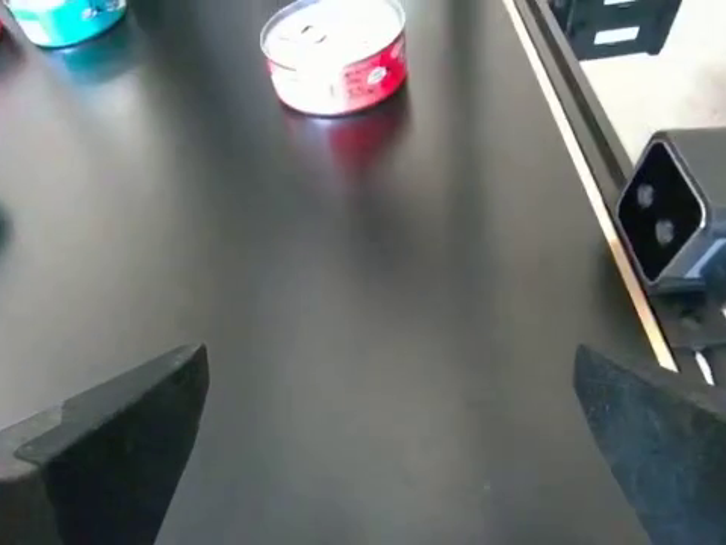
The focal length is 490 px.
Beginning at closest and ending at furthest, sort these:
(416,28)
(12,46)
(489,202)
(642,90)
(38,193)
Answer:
1. (489,202)
2. (38,193)
3. (416,28)
4. (12,46)
5. (642,90)

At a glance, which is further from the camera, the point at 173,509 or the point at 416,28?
the point at 416,28

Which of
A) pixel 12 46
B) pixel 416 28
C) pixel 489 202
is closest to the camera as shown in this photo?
pixel 489 202

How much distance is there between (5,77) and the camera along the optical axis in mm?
371

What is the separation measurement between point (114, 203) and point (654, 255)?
0.868 feet

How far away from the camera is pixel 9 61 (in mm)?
386

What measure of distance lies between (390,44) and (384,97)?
30 mm

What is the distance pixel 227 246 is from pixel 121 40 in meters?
0.254

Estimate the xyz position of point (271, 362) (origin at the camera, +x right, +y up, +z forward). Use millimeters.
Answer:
(-38, -37, 200)

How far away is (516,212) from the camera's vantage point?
22.9 centimetres

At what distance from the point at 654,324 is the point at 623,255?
0.033 meters

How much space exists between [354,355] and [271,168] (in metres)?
0.124

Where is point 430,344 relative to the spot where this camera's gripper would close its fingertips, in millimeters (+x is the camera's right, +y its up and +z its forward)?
(20, -9, 87)

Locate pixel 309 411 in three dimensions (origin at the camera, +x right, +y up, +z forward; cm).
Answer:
(-2.1, -5.3, 18.7)

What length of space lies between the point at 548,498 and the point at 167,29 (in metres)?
0.407

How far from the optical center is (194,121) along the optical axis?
0.304 metres

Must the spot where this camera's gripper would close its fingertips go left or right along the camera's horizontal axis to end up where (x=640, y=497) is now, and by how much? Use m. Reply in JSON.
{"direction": "right", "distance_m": 0.042}

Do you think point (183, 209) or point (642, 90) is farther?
point (642, 90)

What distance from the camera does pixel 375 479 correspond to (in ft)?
0.556

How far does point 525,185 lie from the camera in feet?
0.783

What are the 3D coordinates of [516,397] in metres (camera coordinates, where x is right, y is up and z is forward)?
(0.056, -0.046, 0.180)

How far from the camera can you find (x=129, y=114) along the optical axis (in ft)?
1.047

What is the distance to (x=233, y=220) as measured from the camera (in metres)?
0.250

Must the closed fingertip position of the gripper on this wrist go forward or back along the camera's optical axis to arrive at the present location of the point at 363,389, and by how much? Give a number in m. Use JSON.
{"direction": "forward", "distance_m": 0.079}

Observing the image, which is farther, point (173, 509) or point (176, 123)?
point (176, 123)

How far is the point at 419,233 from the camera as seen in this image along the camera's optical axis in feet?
0.753

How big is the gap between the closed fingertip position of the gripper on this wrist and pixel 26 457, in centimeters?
7.1
